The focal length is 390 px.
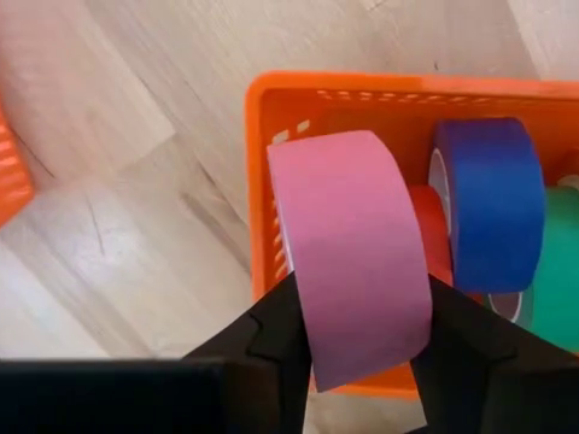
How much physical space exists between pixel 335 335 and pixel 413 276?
1.9cm

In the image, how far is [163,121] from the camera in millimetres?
173

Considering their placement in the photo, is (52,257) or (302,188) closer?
(302,188)

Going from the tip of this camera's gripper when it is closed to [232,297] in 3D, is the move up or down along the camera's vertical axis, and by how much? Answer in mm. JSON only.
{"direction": "down", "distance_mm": 22}

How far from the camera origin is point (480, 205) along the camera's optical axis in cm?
10.3

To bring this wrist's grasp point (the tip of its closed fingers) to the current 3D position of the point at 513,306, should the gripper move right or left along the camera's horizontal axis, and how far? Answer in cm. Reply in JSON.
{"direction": "right", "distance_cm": 5.2}

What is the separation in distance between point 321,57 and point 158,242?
115 mm

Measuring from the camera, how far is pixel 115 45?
16.5 centimetres

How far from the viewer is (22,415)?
3.8cm

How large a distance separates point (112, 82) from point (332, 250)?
142mm

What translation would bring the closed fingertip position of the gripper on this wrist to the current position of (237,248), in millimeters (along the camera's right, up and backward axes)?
(-45, 3, -82)

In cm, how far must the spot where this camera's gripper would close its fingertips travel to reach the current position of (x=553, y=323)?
6.0

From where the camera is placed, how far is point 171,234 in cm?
19.3

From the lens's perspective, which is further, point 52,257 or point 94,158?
point 52,257

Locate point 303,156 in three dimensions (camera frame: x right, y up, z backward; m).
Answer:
(0.003, 0.014, -0.087)

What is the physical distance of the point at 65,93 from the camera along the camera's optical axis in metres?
0.176

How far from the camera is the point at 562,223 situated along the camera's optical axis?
0.113 m

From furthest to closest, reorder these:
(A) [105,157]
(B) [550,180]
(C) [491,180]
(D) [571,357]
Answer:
1. (A) [105,157]
2. (B) [550,180]
3. (C) [491,180]
4. (D) [571,357]

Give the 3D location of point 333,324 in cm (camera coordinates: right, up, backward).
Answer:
(0.9, -2.1, -7.4)

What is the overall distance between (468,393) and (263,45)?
0.460 feet

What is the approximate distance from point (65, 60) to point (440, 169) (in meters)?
0.158

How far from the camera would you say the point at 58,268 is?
0.211 metres

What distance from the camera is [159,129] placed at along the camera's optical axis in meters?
0.175

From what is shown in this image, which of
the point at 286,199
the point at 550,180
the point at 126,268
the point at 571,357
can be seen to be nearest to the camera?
the point at 571,357

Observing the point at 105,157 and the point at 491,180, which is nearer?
the point at 491,180

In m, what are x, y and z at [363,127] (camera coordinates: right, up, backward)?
(0.029, 0.035, -0.150)

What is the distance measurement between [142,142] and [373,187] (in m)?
0.132
